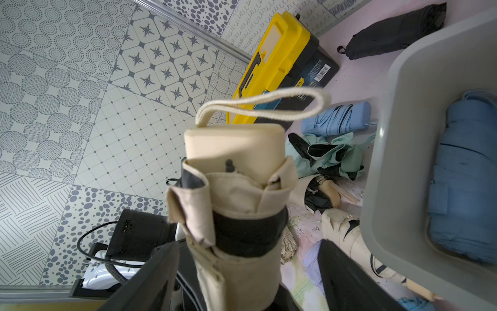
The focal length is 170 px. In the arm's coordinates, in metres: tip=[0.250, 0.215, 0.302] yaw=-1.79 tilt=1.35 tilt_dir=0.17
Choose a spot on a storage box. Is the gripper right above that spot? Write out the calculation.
Storage box: at (447, 64)
Where the gripper would land: (247, 251)
Offset right in the picture ≈ 0.122 m
Offset up in the picture ≈ 0.172 m
Picture right, in the arm's axes = (cos(yaw), sin(yaw)) = (cos(-1.79), sin(-1.79)) = (-0.217, -0.976)
Picture up, in the arm's axes = (-sin(yaw), cos(yaw)) = (0.976, -0.217)
Move = offset right × picture right + offset up × picture up = 0.122 × (-0.217, -0.976) + 0.172 × (0.976, -0.217) = (0.141, -0.156) m
New position = tip + move = (0.250, 0.215) + (0.141, -0.156) = (0.391, 0.059) m
Distance to move = √(0.141² + (-0.156)²) = 0.210 m
Lined up (within 0.02 m)? 0.210 ≥ 0.02, so no
